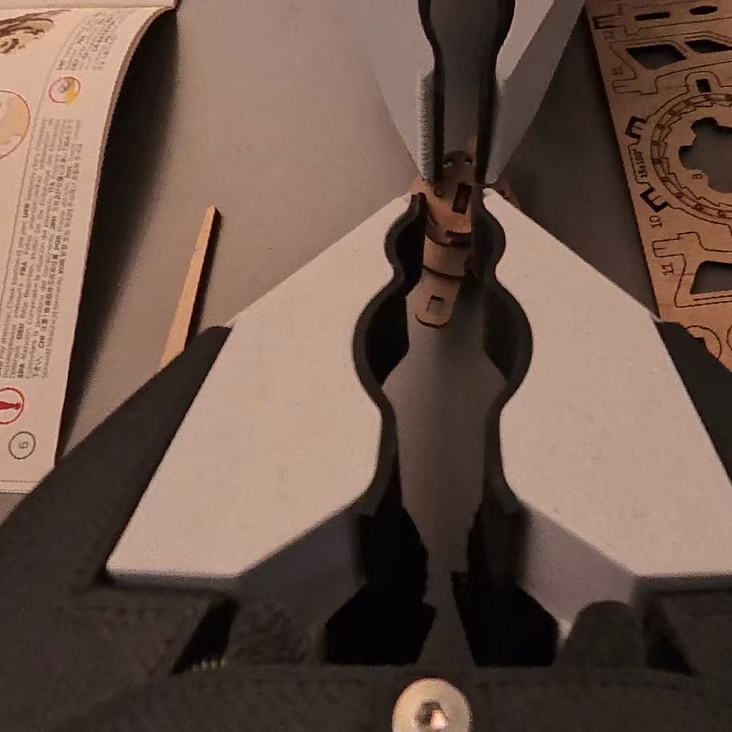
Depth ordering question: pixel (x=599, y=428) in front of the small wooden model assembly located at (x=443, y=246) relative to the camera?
Yes

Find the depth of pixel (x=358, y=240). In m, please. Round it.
About 0.11 metres.

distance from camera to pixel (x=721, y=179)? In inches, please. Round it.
Close to 6 inches.

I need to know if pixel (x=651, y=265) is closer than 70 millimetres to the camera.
No

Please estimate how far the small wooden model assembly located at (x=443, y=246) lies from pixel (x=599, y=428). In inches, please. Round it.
Roughly 3 inches.

